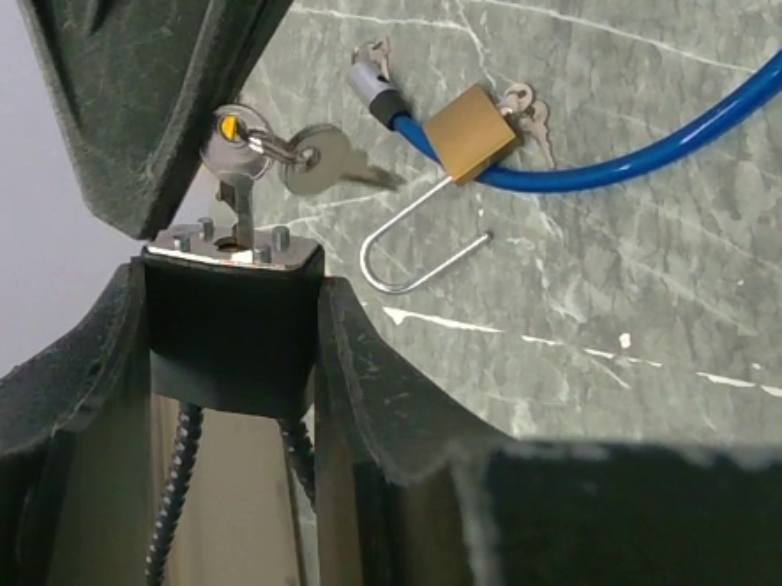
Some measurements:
Operator: Can you estimate how wide the brass padlock @ (472, 136) actually is, in mm? Tell me briefly.
Robot: That'd be about 46 millimetres.
Operator: How far off is the key @ (316, 172) from whoever took this picture, in mm? Tell me briefly.
Robot: Its depth is about 144 millimetres.
Operator: what is distance of the brass padlock @ (472, 136) to the camera
[mm] Tell me briefly.
Robot: Close to 462 millimetres.
